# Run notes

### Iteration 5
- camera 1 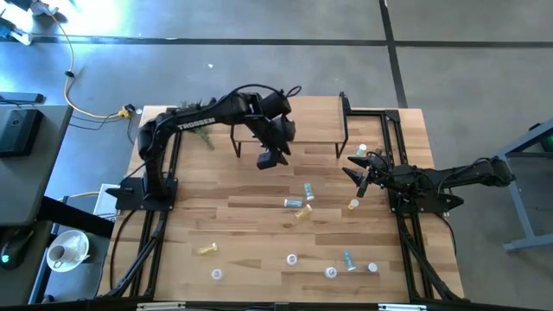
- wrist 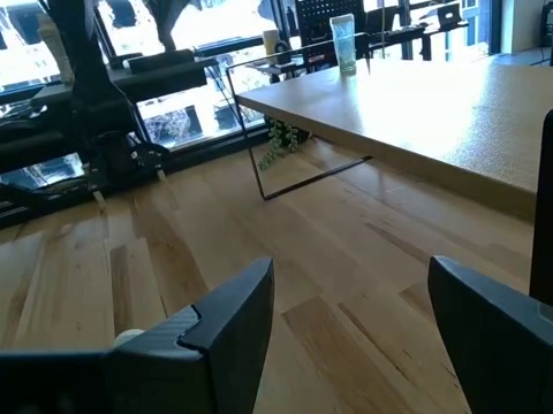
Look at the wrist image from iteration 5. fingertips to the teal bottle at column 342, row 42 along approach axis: 0.40 m

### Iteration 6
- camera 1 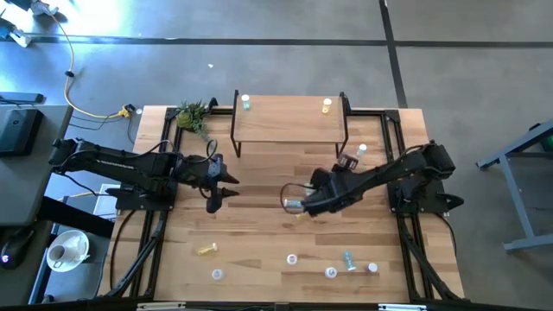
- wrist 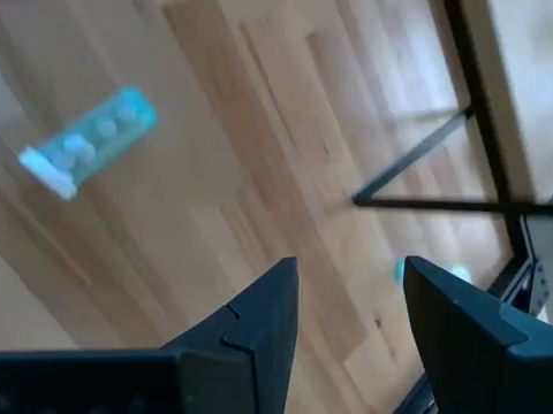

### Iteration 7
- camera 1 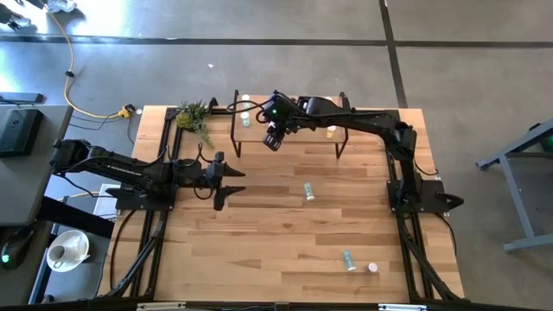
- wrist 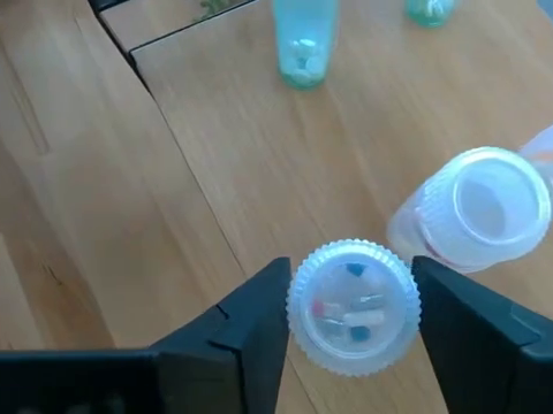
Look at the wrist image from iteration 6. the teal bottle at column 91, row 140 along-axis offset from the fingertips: 0.10 m
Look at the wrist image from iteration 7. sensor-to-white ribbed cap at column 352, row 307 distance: 0.09 m
